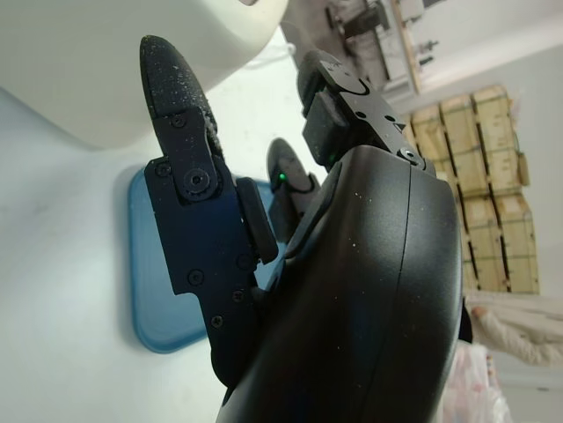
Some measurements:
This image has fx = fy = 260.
What's the depth of the spot at [450, 86] in this frame?
[A] 530 centimeters [B] 318 centimeters [C] 190 centimeters [D] 885 centimeters
[B] 318 centimeters
Depth-wise, the spot at [79, 334] or the spot at [268, 55]: which comes first?
[A] the spot at [79, 334] [B] the spot at [268, 55]
[A] the spot at [79, 334]
Which is nearer to us in this shot, the spot at [483, 405] or the spot at [137, 364]?
[A] the spot at [137, 364] [B] the spot at [483, 405]
[A] the spot at [137, 364]
I'd like to know which is nearer the camera: the spot at [37, 334] or the spot at [548, 122].
[A] the spot at [37, 334] [B] the spot at [548, 122]
[A] the spot at [37, 334]
